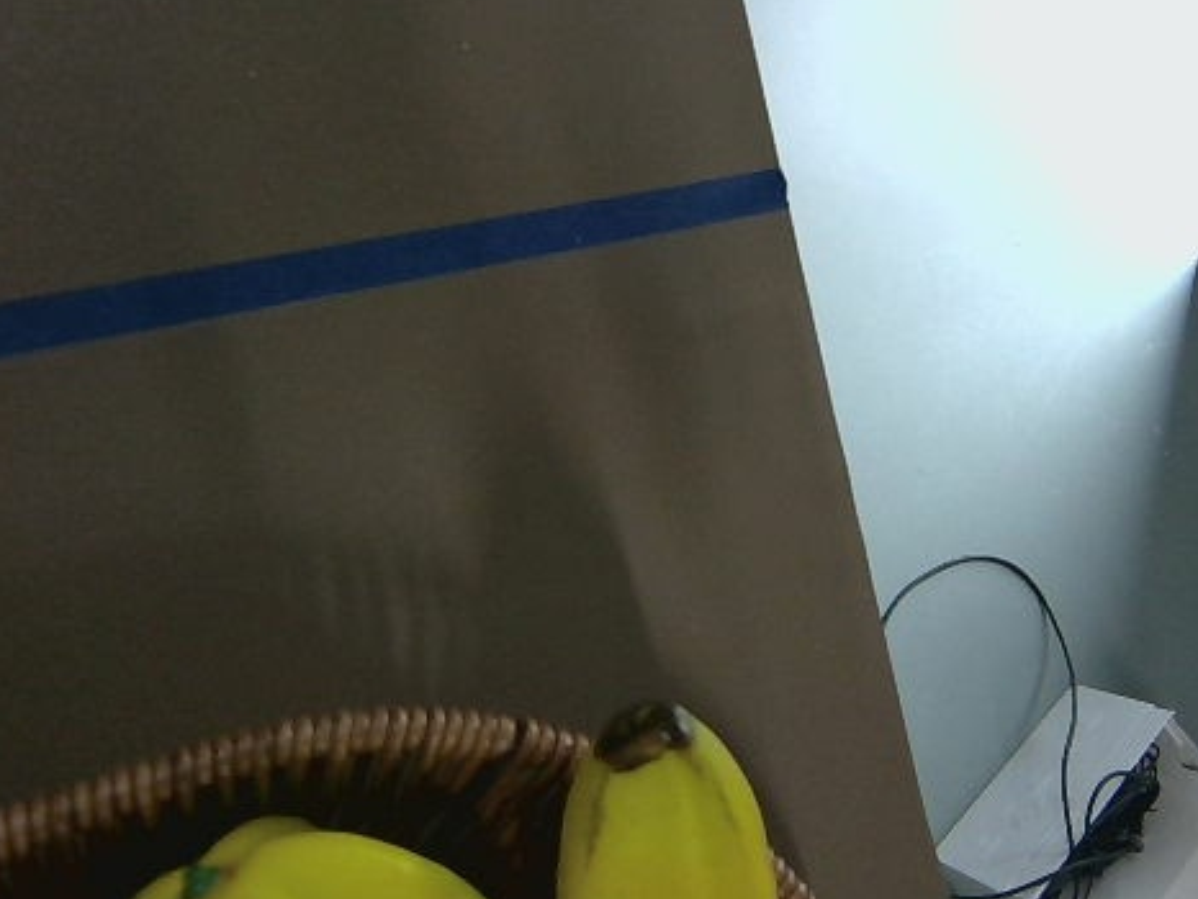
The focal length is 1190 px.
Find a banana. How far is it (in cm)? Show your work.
Pixel: (667, 877)
Opposite edges: (564, 833), (764, 833)
Size in the image = 764 - 564 = 200 px
Actual size ≈ 3.2 cm
Depth = focal length * actual size / size in the image = 1190 * 3.2 / 200 = 19.0 cm
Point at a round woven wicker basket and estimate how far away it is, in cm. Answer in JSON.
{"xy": [32, 882], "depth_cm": 18.9}
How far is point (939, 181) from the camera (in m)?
1.17
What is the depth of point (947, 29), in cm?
118.6
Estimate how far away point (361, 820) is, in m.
0.21
